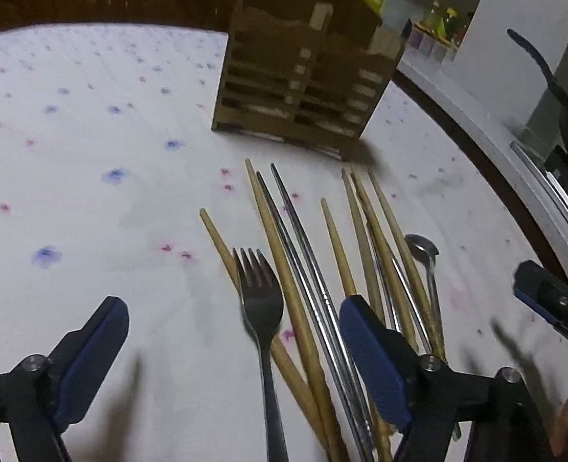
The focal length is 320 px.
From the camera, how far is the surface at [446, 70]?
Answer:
82.7 cm
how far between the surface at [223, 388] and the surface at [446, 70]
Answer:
106.5 cm
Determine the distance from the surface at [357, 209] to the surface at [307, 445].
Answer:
18.3 cm
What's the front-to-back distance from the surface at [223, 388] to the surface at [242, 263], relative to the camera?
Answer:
5.0 cm
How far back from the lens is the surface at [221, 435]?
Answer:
12.2 cm
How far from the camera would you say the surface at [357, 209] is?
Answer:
25.8 cm
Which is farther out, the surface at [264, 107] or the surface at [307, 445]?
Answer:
the surface at [264, 107]
